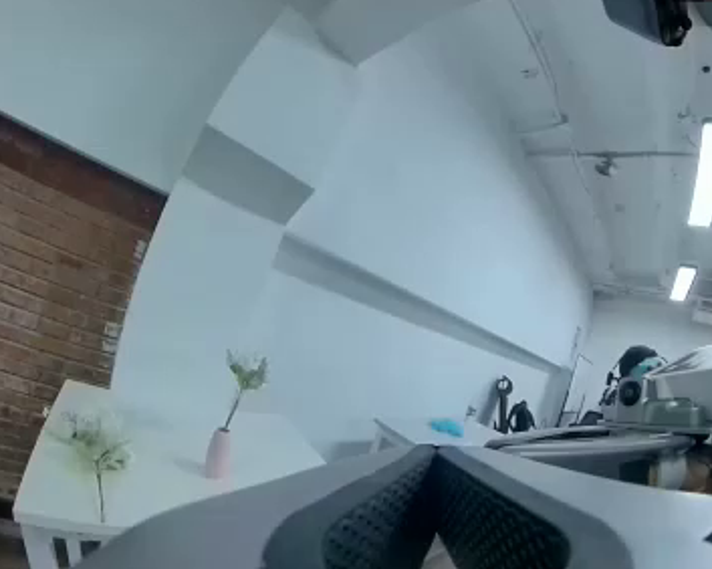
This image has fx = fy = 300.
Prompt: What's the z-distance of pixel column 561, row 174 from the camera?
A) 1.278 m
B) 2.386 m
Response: B

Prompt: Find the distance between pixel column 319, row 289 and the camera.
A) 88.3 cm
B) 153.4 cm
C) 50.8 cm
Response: B

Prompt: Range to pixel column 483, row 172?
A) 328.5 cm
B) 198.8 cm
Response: B

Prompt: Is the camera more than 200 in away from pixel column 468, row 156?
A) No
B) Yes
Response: A

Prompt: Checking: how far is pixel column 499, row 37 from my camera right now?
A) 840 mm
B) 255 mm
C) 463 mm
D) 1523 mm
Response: D

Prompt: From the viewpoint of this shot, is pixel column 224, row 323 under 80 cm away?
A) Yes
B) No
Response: B

